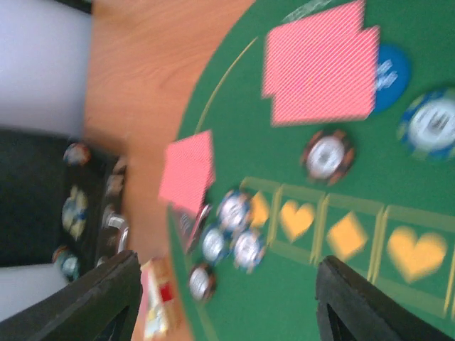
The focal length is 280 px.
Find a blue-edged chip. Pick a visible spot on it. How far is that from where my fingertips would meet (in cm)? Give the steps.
Where the fingertips would meet: at (230, 268), depth ~ 9.5 cm
Blue-edged chip: at (427, 124), depth ~ 17.3 cm
Forward = object depth - fingertip depth = 17.3 - 9.5 = 7.8 cm
Right of the fingertips ~ 12.4 cm
Down from the fingertips ~ -6.2 cm
Distance = sqrt(forward**2 + right**2 + down**2) = sqrt(7.8**2 + 12.4**2 + (-6.2)**2) = 15.9 cm
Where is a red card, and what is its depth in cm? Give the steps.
Position in the image: (334, 89)
Opposite edges: (323, 43), (328, 120)
Size in the image = sqrt((328 - 323)**2 + (120 - 43)**2) = 77 px
True size ~ 6.5 cm
Depth = focal length * true size / size in the image = 280 * 6.5 / 77 = 23.6 cm
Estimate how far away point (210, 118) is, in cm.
32.9
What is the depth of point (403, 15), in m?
0.192
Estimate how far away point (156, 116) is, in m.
0.413
